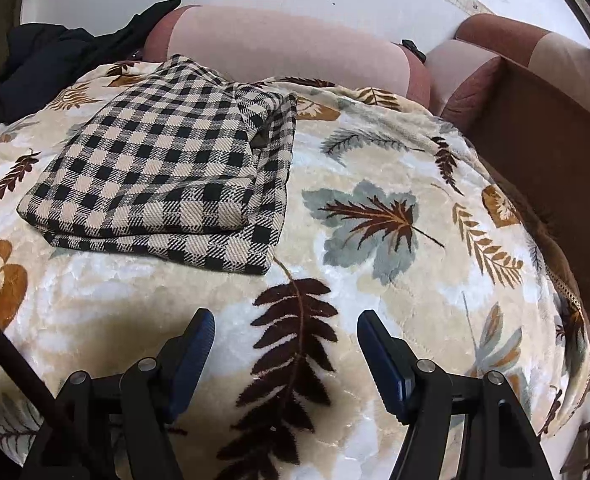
The depth of the spot at pixel x=317, y=128 is 39.2 centimetres.
Comparing the spot at pixel x=74, y=331 and the spot at pixel x=467, y=229, the more distant object is the spot at pixel x=467, y=229.
In camera coordinates, the spot at pixel x=204, y=414 has a depth of 11.2 centimetres.
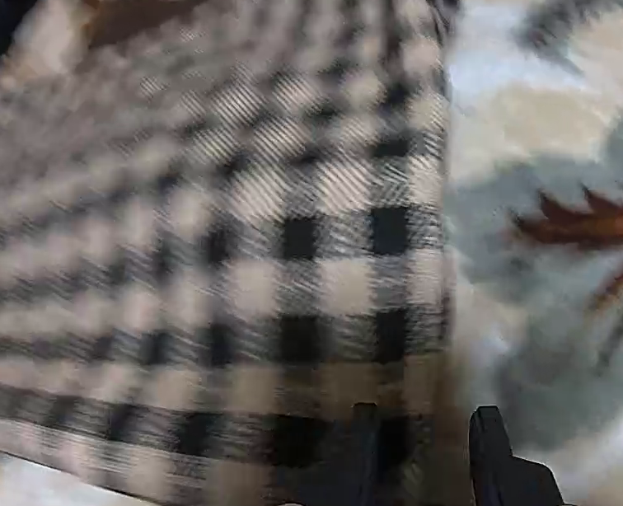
The depth of the spot at pixel x=241, y=405 is 13.2 centimetres.
Comparing the spot at pixel x=451, y=75 and the spot at pixel x=483, y=314, the more distant object is the spot at pixel x=451, y=75.
In camera coordinates, the spot at pixel x=218, y=415 has a depth of 13.3 centimetres.
